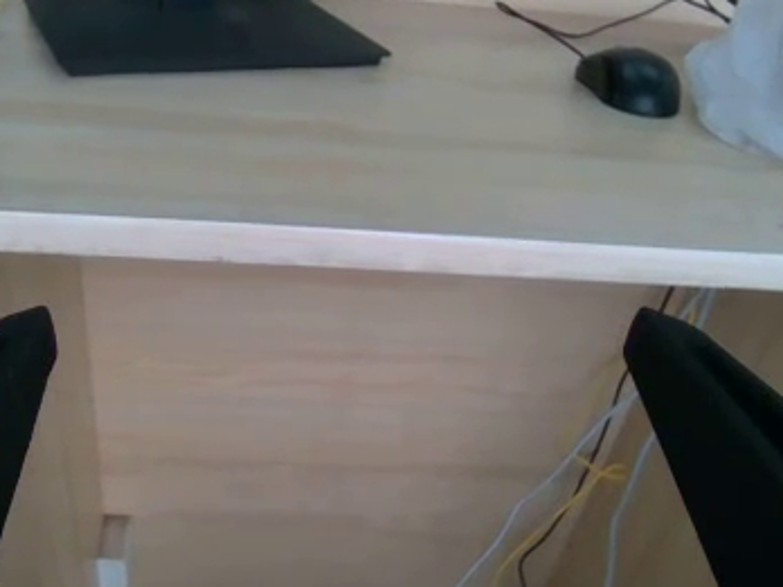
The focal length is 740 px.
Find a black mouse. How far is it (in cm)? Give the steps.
Location: (631, 75)
Edges: (579, 82), (678, 82)
Span in pixels = 678 - 579 = 99 px
Actual span: about 6.4 cm
Distance from the camera = focal length * actual span / span in pixels = 740 * 6.4 / 99 = 47.8 cm
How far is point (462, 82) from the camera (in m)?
0.504
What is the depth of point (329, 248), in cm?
30.0
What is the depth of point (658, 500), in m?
0.965
